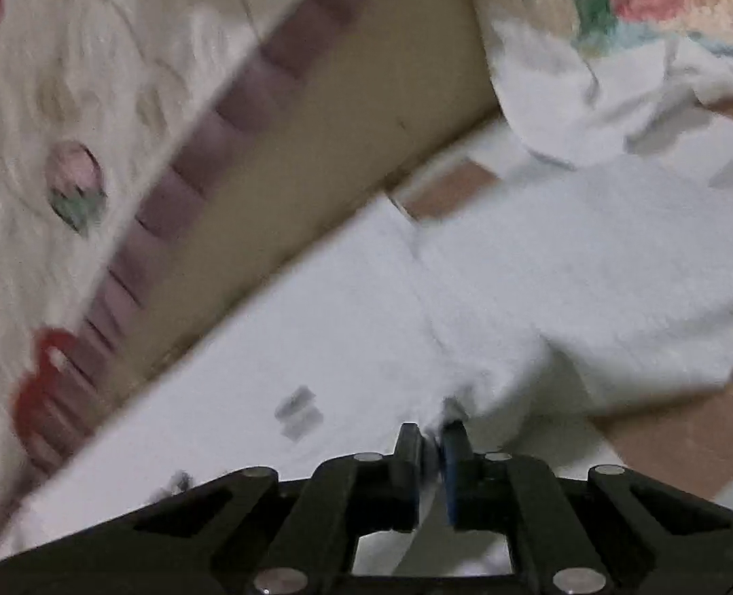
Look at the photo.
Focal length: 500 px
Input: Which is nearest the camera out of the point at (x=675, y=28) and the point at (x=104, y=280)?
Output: the point at (x=675, y=28)
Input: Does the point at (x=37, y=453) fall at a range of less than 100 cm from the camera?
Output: yes
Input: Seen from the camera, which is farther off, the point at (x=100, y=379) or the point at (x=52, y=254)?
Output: the point at (x=100, y=379)
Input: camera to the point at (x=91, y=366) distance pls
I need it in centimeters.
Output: 47.0 cm
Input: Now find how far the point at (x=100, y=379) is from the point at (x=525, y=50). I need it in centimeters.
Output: 52.0 cm
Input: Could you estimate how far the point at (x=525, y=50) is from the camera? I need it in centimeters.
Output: 37.7 cm
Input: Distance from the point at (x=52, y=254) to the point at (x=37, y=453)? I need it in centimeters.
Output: 26.2 cm
